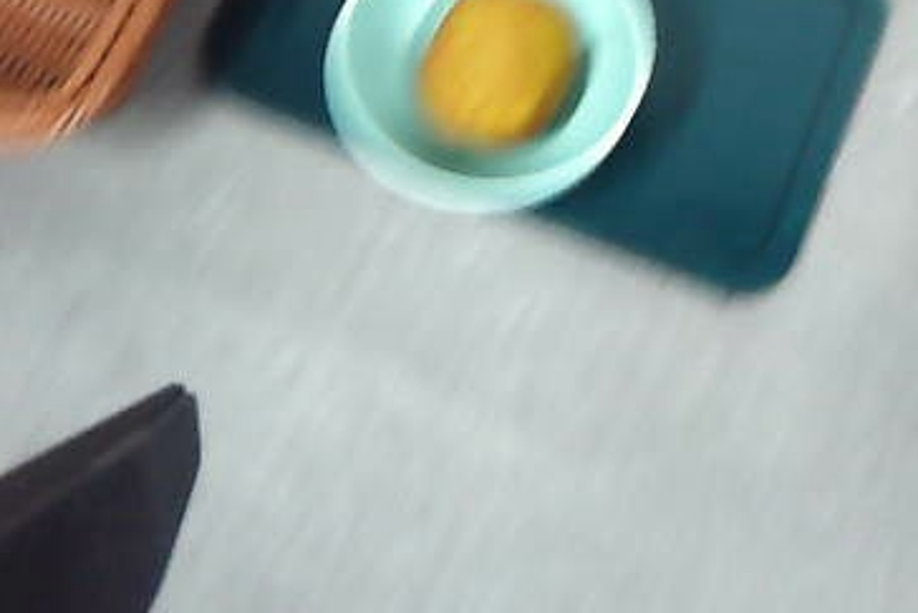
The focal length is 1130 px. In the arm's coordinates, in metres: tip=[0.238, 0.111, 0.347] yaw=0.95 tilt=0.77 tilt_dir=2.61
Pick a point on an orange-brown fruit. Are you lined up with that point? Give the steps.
Orange-brown fruit: pixel (498, 66)
Going straight down, the gripper lands at: (683, 564)
Offset right in the image ≈ -0.068 m
Offset up in the image ≈ 0.178 m
Image right, in the arm's axes = (cos(yaw), sin(yaw)) = (cos(0.95), sin(0.95)) = (0.582, 0.813)
Image up, in the arm's axes = (-sin(yaw), cos(yaw)) = (-0.813, 0.582)
Move = offset right × image right + offset up × image up = -0.068 × (0.582, 0.813) + 0.178 × (-0.813, 0.582) = (-0.184, 0.048) m
Target = tip + move = (0.238, 0.111) + (-0.184, 0.048) = (0.054, 0.159) m
Distance to move = √((-0.184)² + 0.048²) = 0.190 m
Lined up (within 0.02 m)? 0.190 ≥ 0.02, so no
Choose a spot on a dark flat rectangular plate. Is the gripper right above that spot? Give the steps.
Dark flat rectangular plate: pixel (760, 84)
Going straight down, the gripper lands at: (683, 564)
Offset right in the image ≈ 0.035 m
Offset up in the image ≈ 0.191 m
Image right, in the arm's axes = (cos(yaw), sin(yaw)) = (cos(0.95), sin(0.95)) = (0.582, 0.813)
Image up, in the arm's axes = (-sin(yaw), cos(yaw)) = (-0.813, 0.582)
Move = offset right × image right + offset up × image up = 0.035 × (0.582, 0.813) + 0.191 × (-0.813, 0.582) = (-0.135, 0.140) m
Target = tip + move = (0.238, 0.111) + (-0.135, 0.140) = (0.103, 0.251) m
Distance to move = √((-0.135)² + 0.140²) = 0.194 m
Lined up (within 0.02 m)? 0.194 ≥ 0.02, so no
